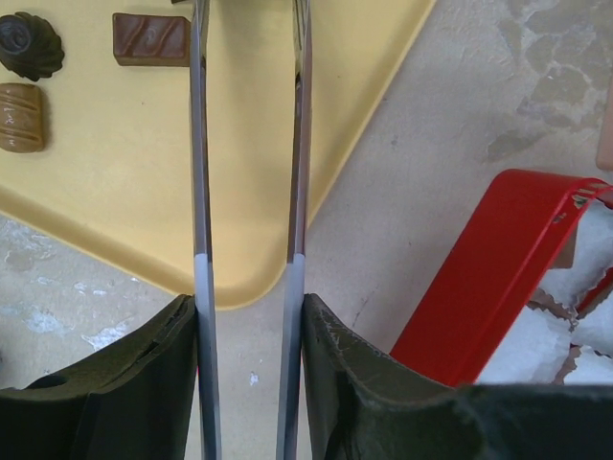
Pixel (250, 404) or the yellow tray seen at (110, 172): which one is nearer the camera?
yellow tray seen at (110, 172)
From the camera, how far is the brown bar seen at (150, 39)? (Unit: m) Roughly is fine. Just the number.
0.18
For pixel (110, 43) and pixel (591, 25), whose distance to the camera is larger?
pixel (591, 25)
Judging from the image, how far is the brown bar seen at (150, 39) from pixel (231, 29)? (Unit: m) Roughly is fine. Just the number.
0.04
